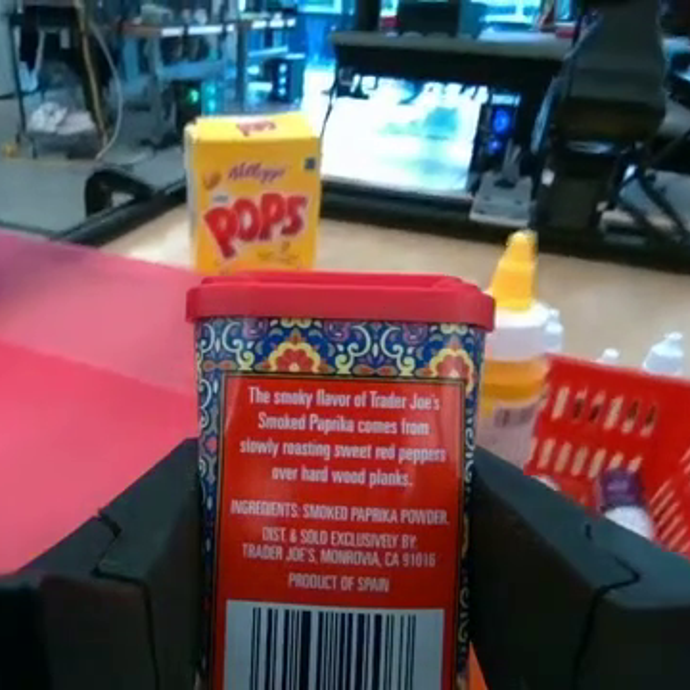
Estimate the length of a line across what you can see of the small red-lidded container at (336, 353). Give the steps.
True size ≈ 3.7 cm
Opposite edges: (200, 481), (466, 481)
Size in pixels = 466 − 200 = 266 px
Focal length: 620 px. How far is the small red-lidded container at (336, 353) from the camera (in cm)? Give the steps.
Depth = focal length × true size / size in pixels = 620 × 3.7 / 266 = 8.6 cm
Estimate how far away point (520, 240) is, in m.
0.199
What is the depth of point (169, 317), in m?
0.317
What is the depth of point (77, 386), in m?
0.330
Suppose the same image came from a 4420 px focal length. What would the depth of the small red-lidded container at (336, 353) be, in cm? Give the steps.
Depth = focal length × true size / size in pixels = 4420 × 3.7 / 266 = 61.5 cm
